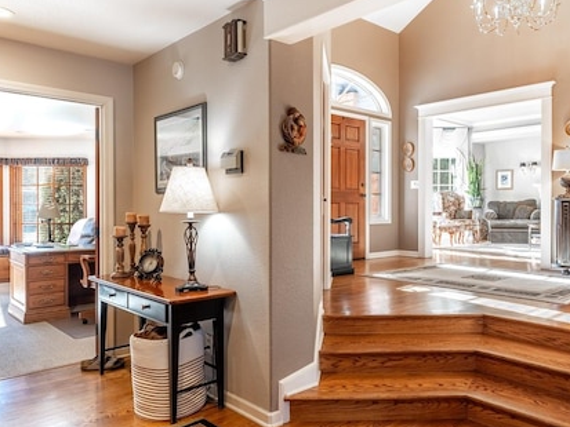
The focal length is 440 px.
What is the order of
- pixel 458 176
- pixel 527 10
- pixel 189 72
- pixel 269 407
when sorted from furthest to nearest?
pixel 458 176, pixel 527 10, pixel 189 72, pixel 269 407

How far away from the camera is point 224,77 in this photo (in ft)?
9.52

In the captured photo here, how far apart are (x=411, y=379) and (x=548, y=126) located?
4.18 metres

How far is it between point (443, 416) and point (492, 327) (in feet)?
2.81

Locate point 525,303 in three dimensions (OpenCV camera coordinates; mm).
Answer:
(1872, 717, 3792)

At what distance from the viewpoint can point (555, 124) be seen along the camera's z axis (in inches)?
224

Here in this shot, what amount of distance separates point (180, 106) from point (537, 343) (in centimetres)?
294

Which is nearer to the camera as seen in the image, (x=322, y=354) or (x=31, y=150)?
(x=322, y=354)

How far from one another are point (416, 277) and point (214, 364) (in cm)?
285

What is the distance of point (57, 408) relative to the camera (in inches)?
106

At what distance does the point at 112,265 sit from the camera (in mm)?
3706

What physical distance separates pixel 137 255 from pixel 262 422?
5.75 feet

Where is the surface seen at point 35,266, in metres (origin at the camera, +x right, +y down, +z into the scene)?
(-2.83, 0.60, 4.72)

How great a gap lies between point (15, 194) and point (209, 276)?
6.54 meters

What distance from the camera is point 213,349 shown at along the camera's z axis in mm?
3032

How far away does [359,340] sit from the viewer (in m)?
3.23

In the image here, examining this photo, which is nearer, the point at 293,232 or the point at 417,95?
the point at 293,232

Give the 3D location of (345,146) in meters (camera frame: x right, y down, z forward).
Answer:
(0.81, -0.93, 6.33)

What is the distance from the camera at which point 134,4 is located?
2.64 metres

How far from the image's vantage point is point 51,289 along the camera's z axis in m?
4.84

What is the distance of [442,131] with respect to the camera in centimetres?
1187

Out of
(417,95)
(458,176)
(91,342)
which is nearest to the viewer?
(91,342)

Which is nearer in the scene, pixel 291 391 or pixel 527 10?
pixel 291 391
